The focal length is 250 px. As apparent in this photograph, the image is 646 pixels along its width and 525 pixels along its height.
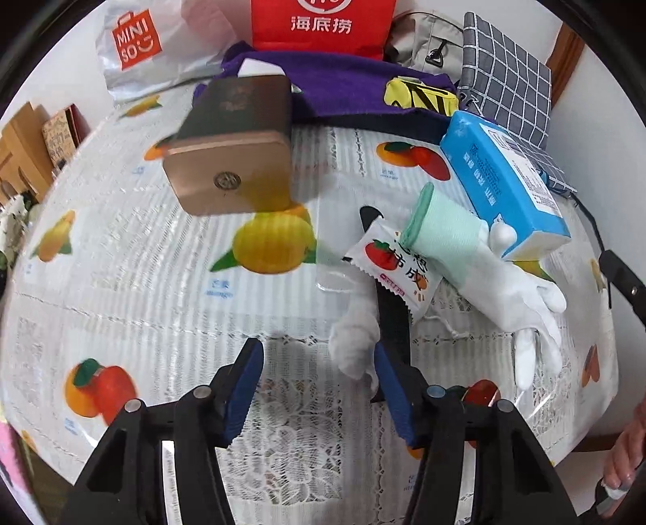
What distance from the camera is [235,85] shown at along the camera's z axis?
0.484ft

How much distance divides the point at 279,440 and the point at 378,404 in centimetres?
6.0

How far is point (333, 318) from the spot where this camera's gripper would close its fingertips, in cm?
2.1

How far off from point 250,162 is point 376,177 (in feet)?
0.381

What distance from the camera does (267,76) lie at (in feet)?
0.517

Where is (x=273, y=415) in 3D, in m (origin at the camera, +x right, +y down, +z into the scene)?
(-0.025, 0.073, 0.120)

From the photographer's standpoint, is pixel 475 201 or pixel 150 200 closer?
pixel 150 200

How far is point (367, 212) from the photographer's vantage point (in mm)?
177

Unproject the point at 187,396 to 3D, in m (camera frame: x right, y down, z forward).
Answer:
(-0.045, 0.039, 0.069)

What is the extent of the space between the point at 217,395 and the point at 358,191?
0.174m

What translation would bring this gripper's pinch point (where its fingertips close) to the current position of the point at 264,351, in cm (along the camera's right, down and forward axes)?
(-3.0, 0.5, 0.3)

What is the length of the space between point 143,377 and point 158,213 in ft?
0.411

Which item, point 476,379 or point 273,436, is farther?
point 476,379

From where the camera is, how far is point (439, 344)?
0.475 ft

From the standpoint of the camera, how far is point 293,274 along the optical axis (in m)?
0.154

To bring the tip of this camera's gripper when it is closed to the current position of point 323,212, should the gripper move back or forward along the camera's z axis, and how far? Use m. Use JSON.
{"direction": "forward", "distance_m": 0.047}

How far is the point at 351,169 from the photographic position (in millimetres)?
201

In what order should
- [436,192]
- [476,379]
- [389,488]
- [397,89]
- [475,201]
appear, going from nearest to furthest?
[389,488], [476,379], [436,192], [475,201], [397,89]

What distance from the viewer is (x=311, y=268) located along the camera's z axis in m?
0.157

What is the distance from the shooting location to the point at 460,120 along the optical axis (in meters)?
0.184

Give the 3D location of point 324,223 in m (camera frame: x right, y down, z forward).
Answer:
(0.004, -0.040, 0.173)

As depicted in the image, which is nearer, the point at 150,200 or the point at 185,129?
the point at 185,129

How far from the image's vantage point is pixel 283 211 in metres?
0.174

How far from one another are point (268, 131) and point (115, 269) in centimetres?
14.7

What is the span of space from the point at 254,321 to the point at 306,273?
4.3 cm

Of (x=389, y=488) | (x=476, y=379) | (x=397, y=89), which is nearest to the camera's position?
(x=389, y=488)

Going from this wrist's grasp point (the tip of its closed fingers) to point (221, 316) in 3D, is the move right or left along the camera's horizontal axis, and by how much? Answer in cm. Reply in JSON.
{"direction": "left", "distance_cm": 5.7}
